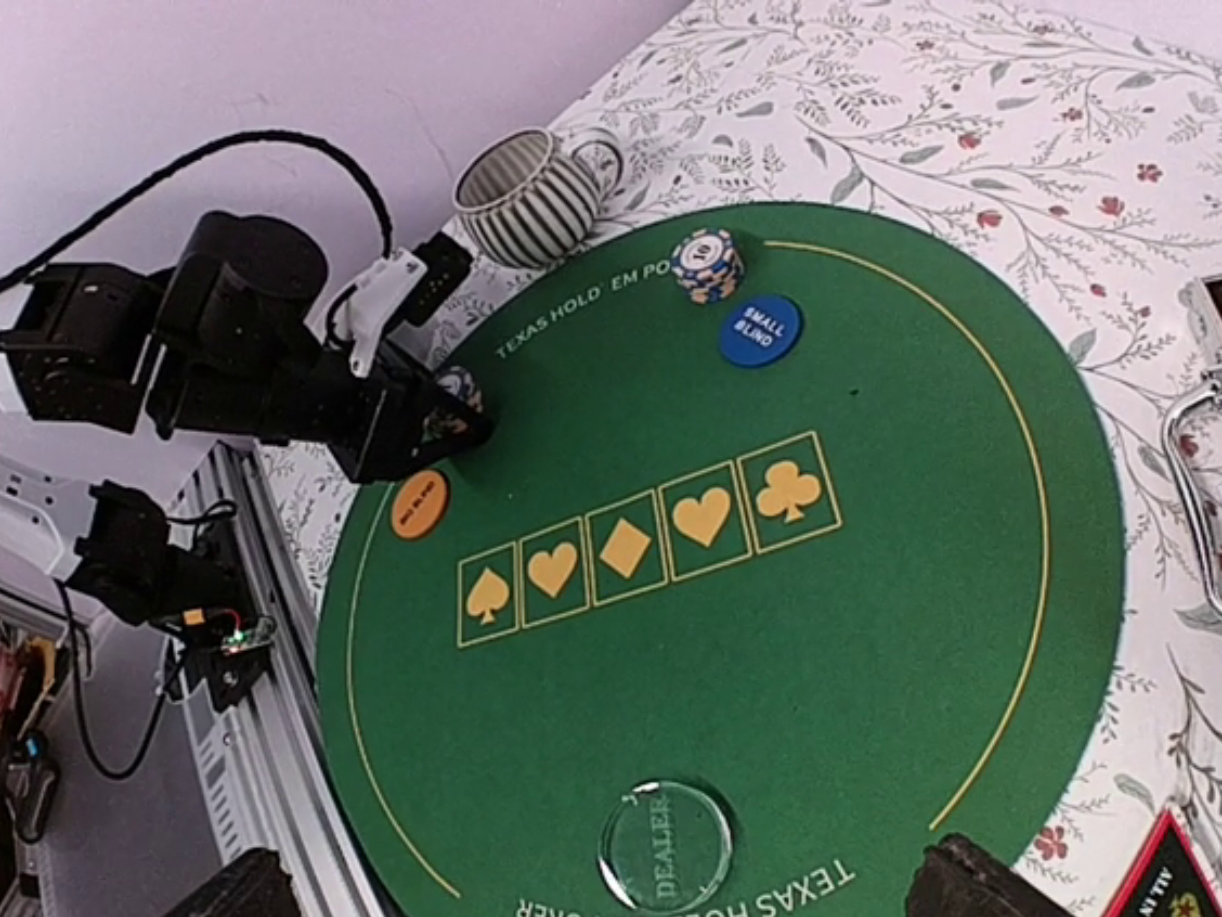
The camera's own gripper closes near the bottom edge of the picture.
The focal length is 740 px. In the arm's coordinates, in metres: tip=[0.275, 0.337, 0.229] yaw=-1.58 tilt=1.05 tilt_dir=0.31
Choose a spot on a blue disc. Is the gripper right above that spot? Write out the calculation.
Blue disc: at (761, 326)
Spot straight below the gripper: (873, 882)
Gap right in the picture ≈ -0.008 m
Gap up in the picture ≈ 0.288 m
Picture right, in the arm's axes = (cos(yaw), sin(yaw)) = (cos(-1.58), sin(-1.58)) = (-0.009, -1.000)
Picture up, in the arm's axes = (-sin(yaw), cos(yaw)) = (1.000, -0.009)
Move = gap right × picture right + gap up × picture up = -0.008 × (-0.009, -1.000) + 0.288 × (1.000, -0.009) = (0.288, 0.005) m
New position = tip + move = (0.275, 0.337) + (0.288, 0.005) = (0.563, 0.342) m
Distance to move = √(0.288² + 0.005²) = 0.288 m
Lined up (within 0.02 m)? 0.288 ≥ 0.02, so no
